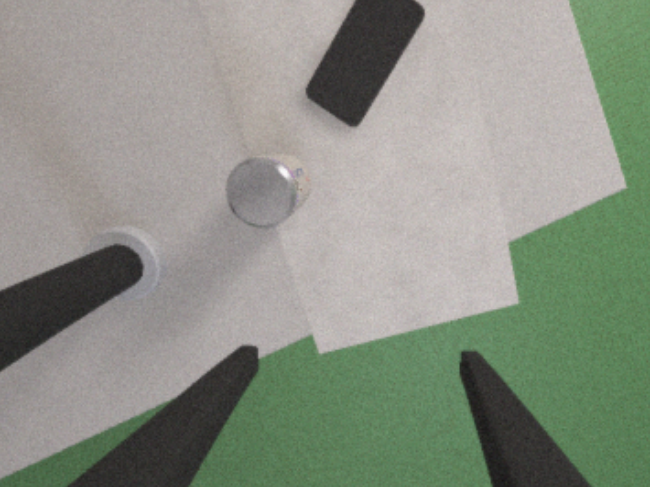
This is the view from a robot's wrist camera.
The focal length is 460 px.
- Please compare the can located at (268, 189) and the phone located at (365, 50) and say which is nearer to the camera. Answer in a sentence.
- Between the phone located at (365, 50) and the can located at (268, 189), the nearer to the camera turns out to be the can.
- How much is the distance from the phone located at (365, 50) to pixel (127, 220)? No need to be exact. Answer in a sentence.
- As the crow flies, the phone located at (365, 50) to pixel (127, 220) is 35 centimetres.
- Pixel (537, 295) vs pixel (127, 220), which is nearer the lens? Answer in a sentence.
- Measured from the camera, the closer of pixel (537, 295) and pixel (127, 220) is pixel (127, 220).
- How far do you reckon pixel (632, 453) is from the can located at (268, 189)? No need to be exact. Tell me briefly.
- Straight-line distance, pixel (632, 453) to the can located at (268, 189): 163 centimetres.
